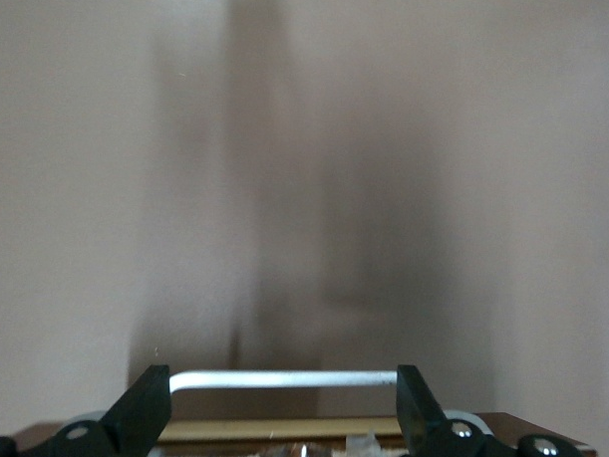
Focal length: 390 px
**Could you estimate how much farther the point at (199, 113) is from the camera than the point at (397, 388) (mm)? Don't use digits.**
Two hundred fifty-three millimetres.

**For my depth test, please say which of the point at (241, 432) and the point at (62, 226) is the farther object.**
The point at (62, 226).

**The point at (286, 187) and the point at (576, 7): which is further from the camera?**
The point at (576, 7).

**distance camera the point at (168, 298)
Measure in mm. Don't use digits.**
Three hundred sixty-nine millimetres.

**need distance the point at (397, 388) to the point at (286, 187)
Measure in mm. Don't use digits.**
Two hundred seventy-eight millimetres.

